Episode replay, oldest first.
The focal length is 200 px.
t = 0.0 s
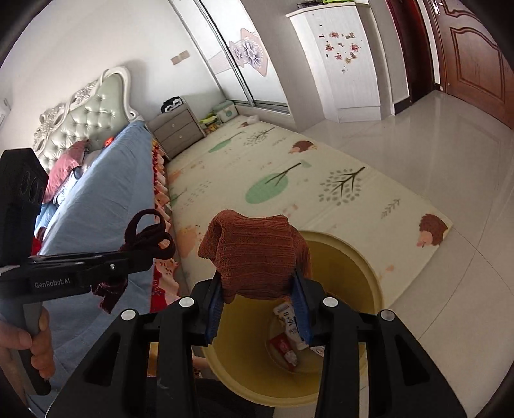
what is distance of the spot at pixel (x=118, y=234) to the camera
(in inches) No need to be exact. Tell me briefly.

The camera is 17 inches from the spot at pixel (x=118, y=234).

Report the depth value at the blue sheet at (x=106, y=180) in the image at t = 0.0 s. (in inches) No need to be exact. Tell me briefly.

20 inches, roughly.

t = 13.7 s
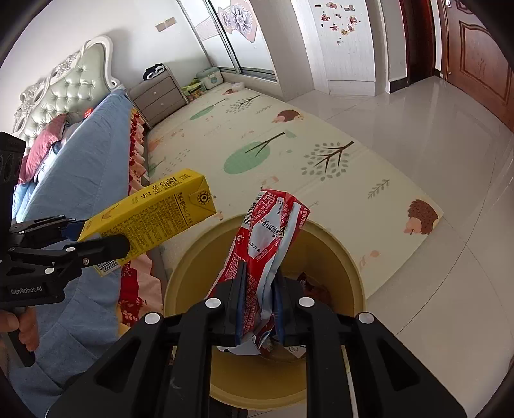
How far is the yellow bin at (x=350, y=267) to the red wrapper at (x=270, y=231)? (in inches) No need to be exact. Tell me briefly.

My estimate is 6 inches.

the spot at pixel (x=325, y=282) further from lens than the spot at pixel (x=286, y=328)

yes

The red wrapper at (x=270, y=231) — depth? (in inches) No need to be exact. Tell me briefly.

I'd estimate 4 inches.

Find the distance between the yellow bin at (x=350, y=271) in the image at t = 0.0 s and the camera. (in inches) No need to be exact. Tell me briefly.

Somewhere near 11 inches.

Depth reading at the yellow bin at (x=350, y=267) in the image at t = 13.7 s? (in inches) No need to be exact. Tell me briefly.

The depth is 9 inches.

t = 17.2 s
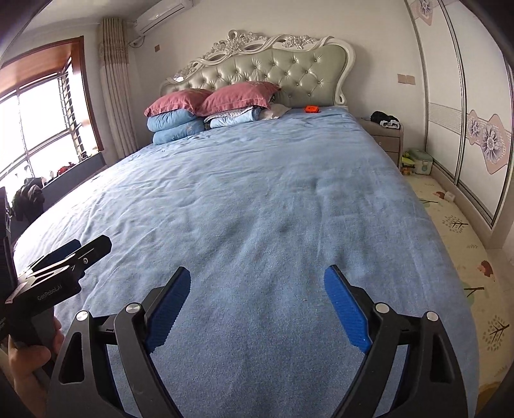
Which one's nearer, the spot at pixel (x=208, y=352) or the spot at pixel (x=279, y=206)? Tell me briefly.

I'd say the spot at pixel (x=208, y=352).

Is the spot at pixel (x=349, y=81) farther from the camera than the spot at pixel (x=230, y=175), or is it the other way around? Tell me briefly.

The spot at pixel (x=349, y=81) is more distant.

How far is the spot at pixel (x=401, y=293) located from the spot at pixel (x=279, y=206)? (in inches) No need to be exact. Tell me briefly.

approx 8 inches

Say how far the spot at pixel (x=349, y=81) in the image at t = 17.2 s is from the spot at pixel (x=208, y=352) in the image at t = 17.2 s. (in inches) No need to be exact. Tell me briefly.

79 inches

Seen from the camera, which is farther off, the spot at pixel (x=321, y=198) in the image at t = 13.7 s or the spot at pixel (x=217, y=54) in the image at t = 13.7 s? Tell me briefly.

I think the spot at pixel (x=217, y=54) in the image at t = 13.7 s.

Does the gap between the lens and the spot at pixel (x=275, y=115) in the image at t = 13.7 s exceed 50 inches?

no

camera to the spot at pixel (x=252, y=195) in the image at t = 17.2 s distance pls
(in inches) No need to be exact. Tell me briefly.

Around 13 inches.

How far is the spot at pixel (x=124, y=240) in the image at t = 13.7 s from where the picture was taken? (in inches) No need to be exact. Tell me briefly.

Approximately 5 inches.

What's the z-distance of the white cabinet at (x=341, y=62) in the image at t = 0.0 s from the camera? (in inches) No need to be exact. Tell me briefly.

That's 29 inches.

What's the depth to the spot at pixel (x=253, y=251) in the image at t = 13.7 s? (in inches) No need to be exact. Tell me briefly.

Depth: 4 inches.

